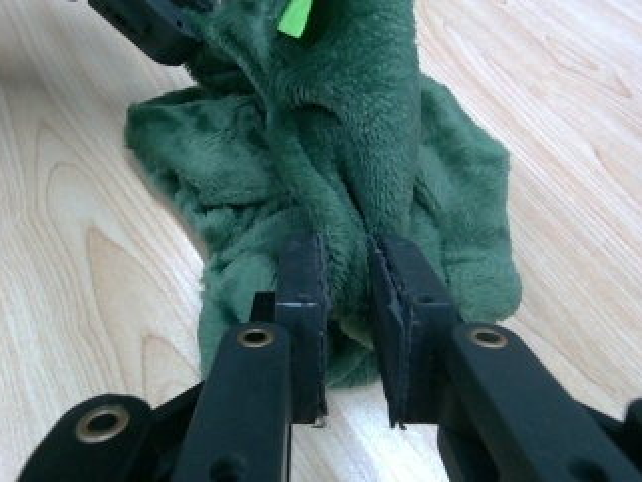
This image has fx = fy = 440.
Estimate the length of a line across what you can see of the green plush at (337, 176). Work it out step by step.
Actual size ≈ 11.7 cm
Endpoints: (191, 226), (480, 129)
Size in pixels = sqrt((480 - 191)^2 + (226 - 129)^2) = 305 px
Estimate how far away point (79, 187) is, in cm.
19.5
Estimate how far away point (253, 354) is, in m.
0.066
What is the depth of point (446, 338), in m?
0.072
